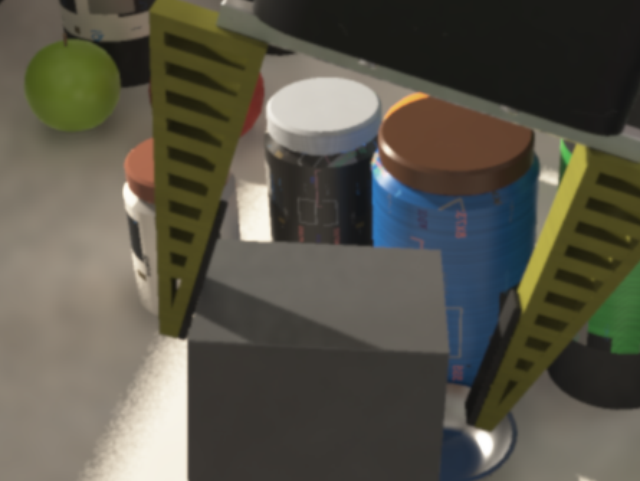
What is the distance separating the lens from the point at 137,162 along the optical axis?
2.609 ft

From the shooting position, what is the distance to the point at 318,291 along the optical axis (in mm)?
349

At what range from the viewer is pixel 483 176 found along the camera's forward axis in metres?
0.68

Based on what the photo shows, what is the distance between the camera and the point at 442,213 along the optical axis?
2.255 ft

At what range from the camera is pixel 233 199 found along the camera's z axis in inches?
31.65

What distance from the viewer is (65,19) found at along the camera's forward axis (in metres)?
1.06

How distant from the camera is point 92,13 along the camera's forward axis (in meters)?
1.04

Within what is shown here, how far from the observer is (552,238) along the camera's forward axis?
1.098 ft

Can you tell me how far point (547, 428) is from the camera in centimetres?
74.6
